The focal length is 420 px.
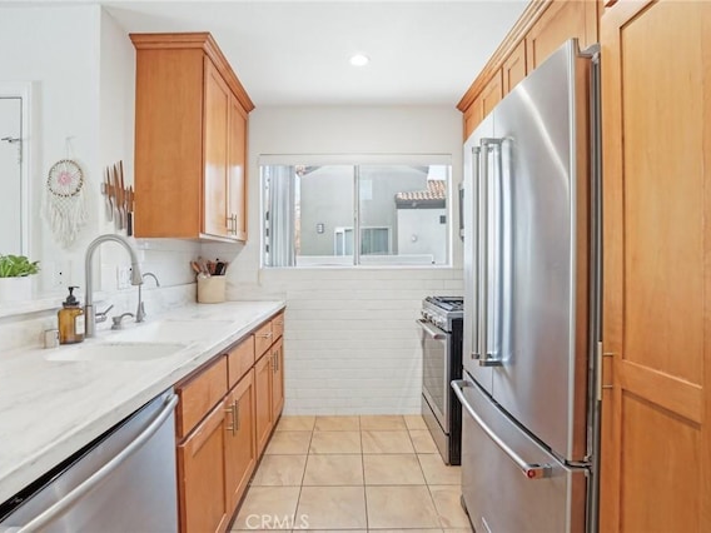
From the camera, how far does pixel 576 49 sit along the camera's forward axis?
1.12m

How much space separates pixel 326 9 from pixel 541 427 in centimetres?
206

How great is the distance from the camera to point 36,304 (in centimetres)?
155

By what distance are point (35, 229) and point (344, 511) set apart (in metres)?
2.03

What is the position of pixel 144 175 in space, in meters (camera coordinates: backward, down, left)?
(-2.30, -0.50, 1.17)

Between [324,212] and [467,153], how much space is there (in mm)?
1983

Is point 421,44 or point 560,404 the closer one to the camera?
point 560,404

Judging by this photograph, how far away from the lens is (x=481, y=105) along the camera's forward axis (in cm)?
294

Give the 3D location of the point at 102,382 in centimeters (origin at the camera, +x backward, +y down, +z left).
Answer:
(-106, 30, 65)

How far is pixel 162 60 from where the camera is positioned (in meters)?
2.31

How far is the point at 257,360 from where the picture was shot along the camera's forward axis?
92.4 inches

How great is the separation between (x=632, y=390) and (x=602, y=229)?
0.41 m

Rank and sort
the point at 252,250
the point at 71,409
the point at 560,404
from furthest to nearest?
1. the point at 252,250
2. the point at 560,404
3. the point at 71,409

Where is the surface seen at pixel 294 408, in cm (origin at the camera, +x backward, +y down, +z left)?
(-341, 117, 50)

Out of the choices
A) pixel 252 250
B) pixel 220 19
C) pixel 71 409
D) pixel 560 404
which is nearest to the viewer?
pixel 71 409

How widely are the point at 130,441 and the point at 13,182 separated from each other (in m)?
1.69

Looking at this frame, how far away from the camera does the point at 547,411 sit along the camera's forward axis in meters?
1.24

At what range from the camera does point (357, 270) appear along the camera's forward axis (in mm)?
3442

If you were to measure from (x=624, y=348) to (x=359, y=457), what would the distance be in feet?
6.73

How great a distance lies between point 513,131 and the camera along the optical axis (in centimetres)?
143

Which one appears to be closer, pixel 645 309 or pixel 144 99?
pixel 645 309

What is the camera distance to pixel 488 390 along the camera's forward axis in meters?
1.66

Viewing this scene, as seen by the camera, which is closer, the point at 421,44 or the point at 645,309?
the point at 645,309
